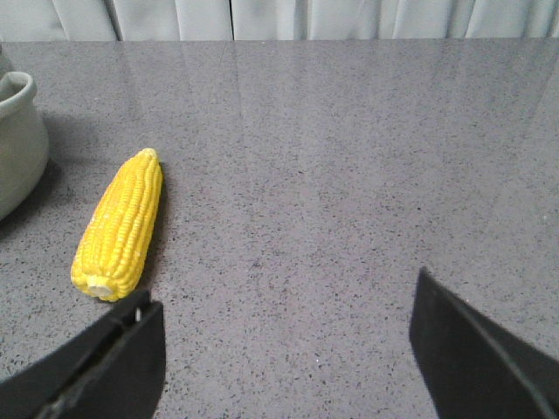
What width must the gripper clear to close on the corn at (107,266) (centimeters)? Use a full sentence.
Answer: The corn at (107,266) measures 5 centimeters across.
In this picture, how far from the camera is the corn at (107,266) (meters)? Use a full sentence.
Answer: From the viewpoint of this photo, the corn at (107,266) is 0.32 meters away.
